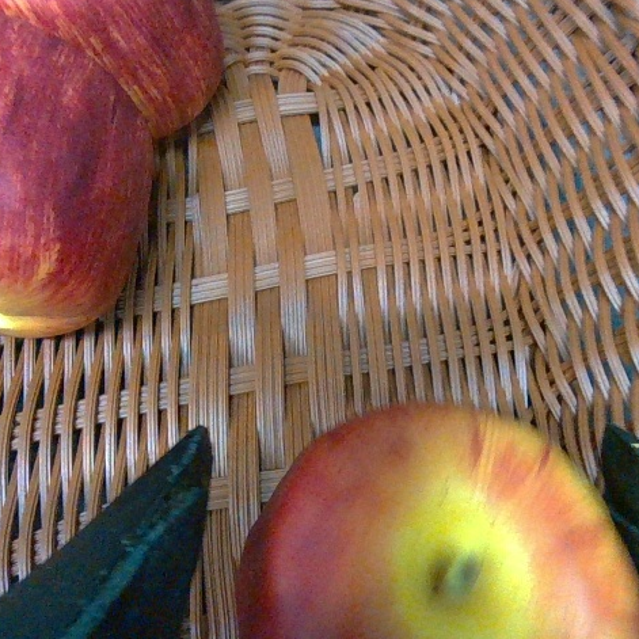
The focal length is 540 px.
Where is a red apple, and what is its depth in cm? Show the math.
Position in the image: (425, 523)
Edges: (257, 521), (611, 521)
Apparent size = 611 - 257 = 354 px
Physical size ~ 5.5 cm
Distance from the camera = focal length * physical size / apparent size = 540 * 5.5 / 354 = 8.4 cm
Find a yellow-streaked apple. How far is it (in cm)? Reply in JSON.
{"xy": [153, 35], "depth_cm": 13.9}
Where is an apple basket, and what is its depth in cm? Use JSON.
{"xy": [491, 198], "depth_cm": 18.2}
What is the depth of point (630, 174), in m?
0.146
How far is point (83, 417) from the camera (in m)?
0.150
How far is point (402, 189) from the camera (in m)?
0.182
